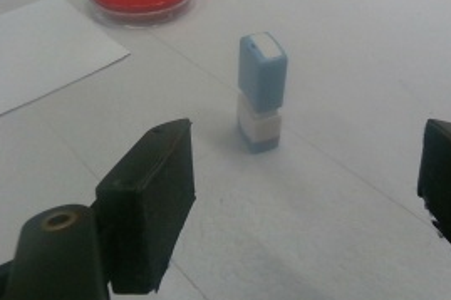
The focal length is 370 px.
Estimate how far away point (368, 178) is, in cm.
18.9
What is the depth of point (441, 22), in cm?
30.0
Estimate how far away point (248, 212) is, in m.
0.171
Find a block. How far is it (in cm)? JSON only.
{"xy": [264, 57], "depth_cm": 15.4}
